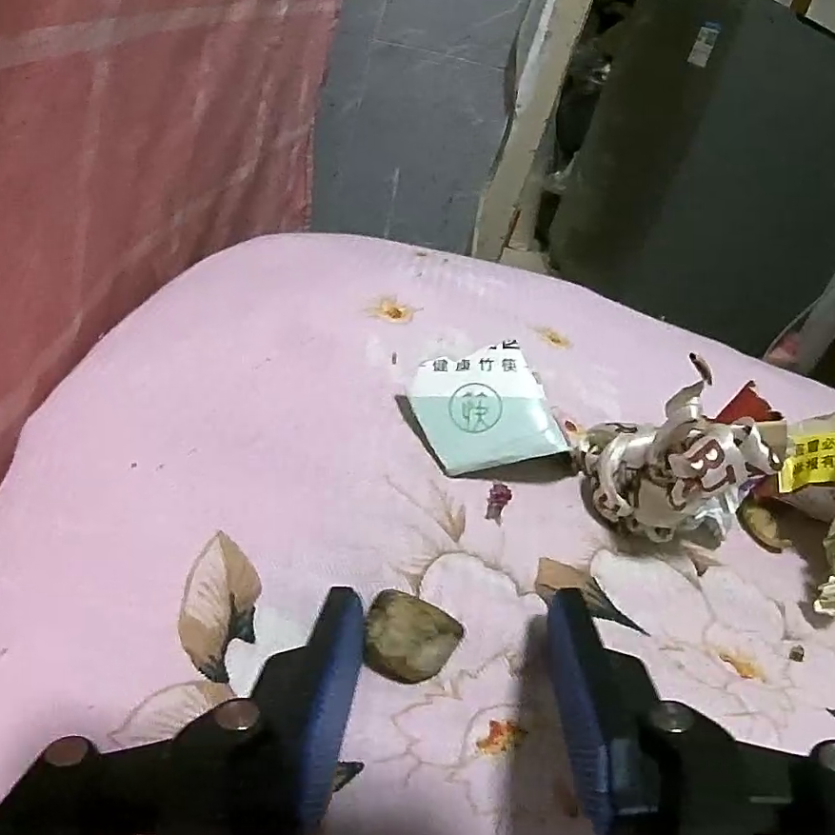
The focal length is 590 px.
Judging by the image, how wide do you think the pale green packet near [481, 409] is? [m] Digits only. 0.035
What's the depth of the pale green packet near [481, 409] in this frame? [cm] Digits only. 16.0
